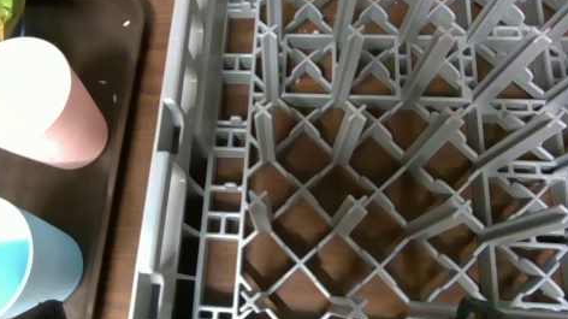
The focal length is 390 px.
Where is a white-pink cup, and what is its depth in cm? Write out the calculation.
Location: (28, 108)
Endpoints: (20, 155), (56, 47)
Apparent span = sqrt((56 - 20)^2 + (155 - 47)^2) = 114 px
Real span ≈ 7.5 cm
Distance from the camera = focal length * real span / apparent span = 390 * 7.5 / 114 = 25.7 cm
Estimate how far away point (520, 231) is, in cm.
22.9
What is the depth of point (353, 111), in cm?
21.7
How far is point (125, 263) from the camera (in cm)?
30.1
